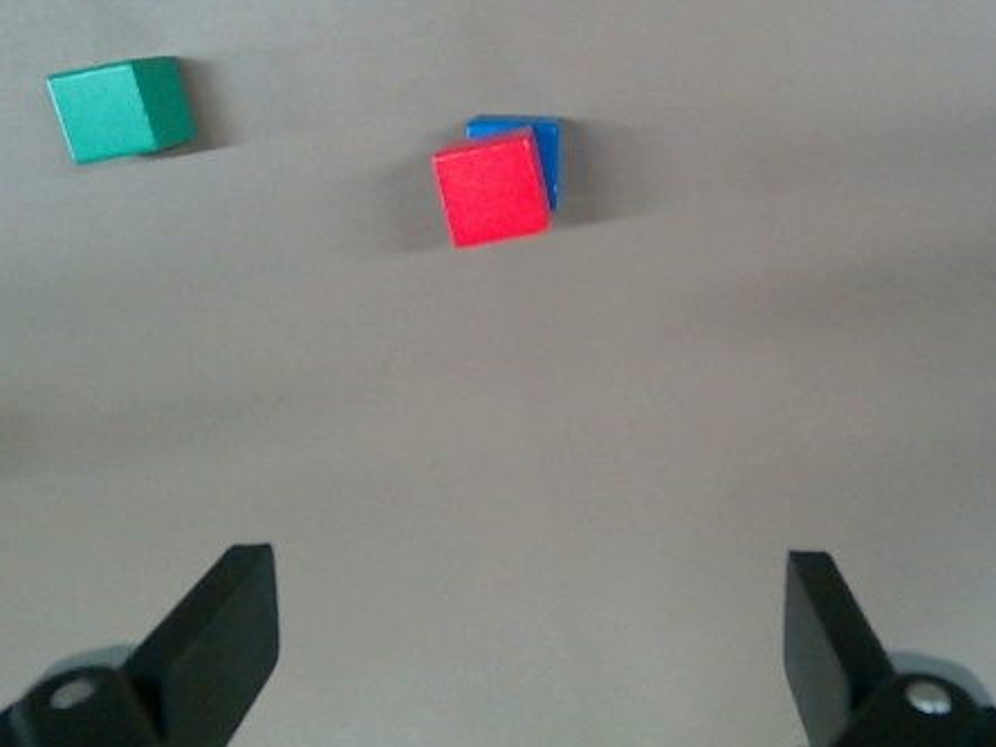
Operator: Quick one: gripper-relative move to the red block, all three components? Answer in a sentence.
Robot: Seen from the gripper's frame, the fingertips reach the red block by moving 1.6 inches left, 2.7 inches up and 10.9 inches forward.
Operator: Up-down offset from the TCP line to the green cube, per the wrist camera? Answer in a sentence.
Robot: In the wrist view, the vertical jog that puts the tool tip in line with the green cube is 4.1 inches up.
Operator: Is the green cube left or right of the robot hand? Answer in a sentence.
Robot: The side of the gripper that the green cube is on is the left.
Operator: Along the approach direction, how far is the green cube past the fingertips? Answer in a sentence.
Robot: Ignoring sideways offset, the green cube is ahead of the fingertips along the gripper's axis by 12.6 inches.
